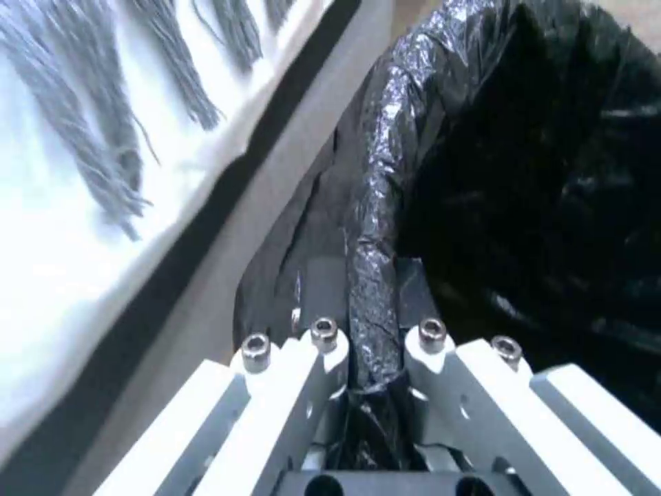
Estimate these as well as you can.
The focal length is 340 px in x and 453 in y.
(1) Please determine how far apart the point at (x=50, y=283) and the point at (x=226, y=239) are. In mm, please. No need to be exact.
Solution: Approx. 223 millimetres.
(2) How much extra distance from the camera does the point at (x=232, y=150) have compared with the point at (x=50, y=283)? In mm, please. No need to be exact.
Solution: Approx. 110 millimetres.
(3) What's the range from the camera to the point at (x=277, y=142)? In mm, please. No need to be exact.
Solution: Approx. 502 millimetres.
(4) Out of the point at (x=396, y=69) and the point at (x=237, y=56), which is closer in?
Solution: The point at (x=396, y=69).
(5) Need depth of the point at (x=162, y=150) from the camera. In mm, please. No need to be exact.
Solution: Approx. 241 millimetres.
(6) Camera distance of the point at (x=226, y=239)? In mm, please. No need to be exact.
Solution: Approx. 424 millimetres.
